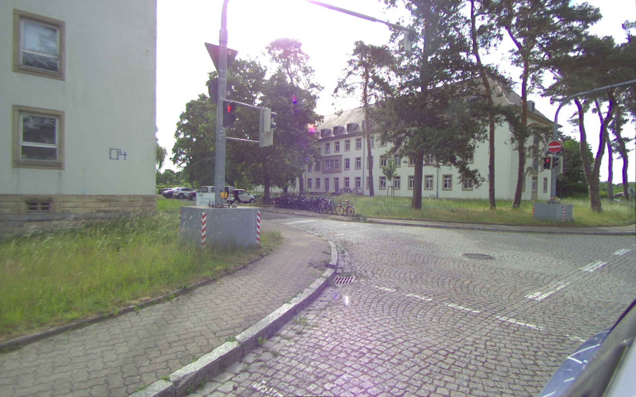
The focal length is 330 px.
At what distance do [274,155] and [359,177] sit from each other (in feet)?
102

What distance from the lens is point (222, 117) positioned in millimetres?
7617

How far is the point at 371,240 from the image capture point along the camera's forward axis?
10.7m

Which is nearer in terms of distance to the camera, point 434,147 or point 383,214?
point 434,147

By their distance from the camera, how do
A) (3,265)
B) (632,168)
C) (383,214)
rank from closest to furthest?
1. (3,265)
2. (383,214)
3. (632,168)

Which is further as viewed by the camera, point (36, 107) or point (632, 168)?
point (632, 168)

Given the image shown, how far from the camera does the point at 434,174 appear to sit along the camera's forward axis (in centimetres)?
4817

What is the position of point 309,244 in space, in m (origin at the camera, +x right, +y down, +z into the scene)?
(-0.12, 1.31, 8.93)

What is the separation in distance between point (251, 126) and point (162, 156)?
1143cm

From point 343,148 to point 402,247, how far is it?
55632 millimetres

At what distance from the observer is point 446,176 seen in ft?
154

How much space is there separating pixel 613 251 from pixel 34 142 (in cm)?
2187

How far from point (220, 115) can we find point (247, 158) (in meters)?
19.2

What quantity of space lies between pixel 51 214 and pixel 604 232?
23.1m

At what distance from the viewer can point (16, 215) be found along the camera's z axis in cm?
1241

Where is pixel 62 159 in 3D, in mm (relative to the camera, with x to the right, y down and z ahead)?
(-10083, -1356, 13207)

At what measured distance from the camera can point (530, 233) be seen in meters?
12.9

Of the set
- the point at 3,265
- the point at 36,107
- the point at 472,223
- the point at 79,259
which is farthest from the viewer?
the point at 472,223

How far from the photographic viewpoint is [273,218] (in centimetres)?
1805

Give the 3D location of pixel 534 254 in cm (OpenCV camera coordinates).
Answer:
(548, 142, 814)

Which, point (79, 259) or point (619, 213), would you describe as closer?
point (79, 259)

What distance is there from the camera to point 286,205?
26758 millimetres

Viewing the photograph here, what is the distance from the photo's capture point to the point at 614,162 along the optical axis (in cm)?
2982
